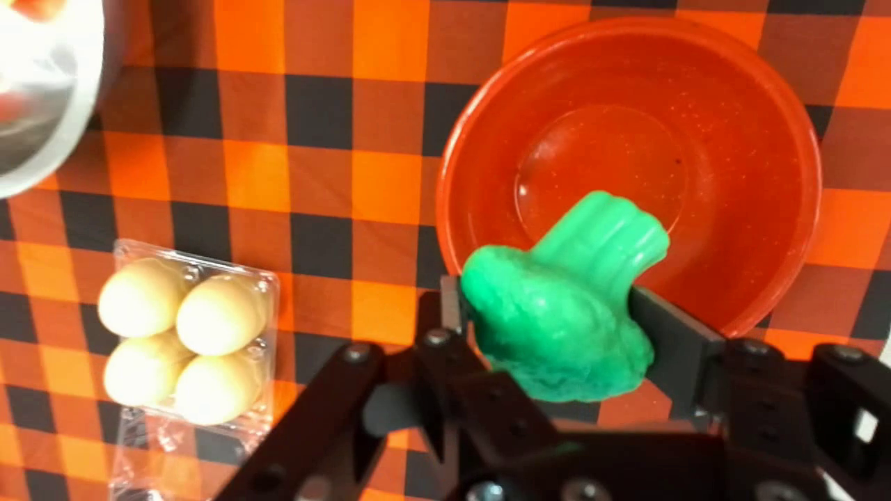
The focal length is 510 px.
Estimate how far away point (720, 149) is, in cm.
24.7
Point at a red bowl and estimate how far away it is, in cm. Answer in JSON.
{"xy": [745, 153], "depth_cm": 23.5}
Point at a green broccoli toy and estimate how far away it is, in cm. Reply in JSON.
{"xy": [557, 327], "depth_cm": 13.1}
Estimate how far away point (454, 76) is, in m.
0.273
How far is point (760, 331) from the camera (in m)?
0.289
